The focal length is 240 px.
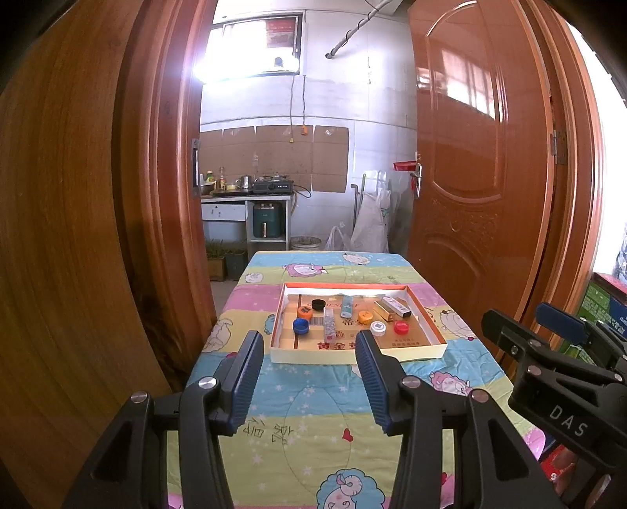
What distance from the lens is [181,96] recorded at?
243mm

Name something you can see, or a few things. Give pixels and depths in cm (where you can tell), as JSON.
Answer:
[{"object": "clear small bottle", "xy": [328, 327]}, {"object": "kitchen counter", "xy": [269, 197], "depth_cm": 172.4}, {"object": "shallow cardboard tray", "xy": [352, 355]}, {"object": "table", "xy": [313, 422], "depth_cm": 26.4}, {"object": "small box", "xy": [396, 307], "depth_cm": 49.9}, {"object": "teal packet", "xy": [347, 305], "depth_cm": 49.4}]

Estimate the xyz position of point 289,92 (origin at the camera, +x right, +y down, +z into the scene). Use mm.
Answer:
(-210, -1754, 1841)

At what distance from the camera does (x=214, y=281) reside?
2.032 m

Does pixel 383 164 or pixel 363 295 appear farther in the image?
pixel 383 164

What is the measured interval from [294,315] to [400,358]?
0.735ft

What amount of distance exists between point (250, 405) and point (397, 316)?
0.346 m

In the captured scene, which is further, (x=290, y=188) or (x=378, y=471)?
(x=290, y=188)

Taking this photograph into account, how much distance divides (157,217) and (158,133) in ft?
0.383

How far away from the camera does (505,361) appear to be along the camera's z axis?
1.839 feet

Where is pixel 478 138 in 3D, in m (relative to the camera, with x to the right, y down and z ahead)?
(0.595, -0.484, 0.601)

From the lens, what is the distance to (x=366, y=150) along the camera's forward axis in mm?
2086

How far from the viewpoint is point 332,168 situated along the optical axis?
2148 millimetres

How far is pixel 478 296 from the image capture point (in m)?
0.700

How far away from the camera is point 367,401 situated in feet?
0.962

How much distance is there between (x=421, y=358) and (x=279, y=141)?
2237mm

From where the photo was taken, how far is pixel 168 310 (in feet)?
1.019
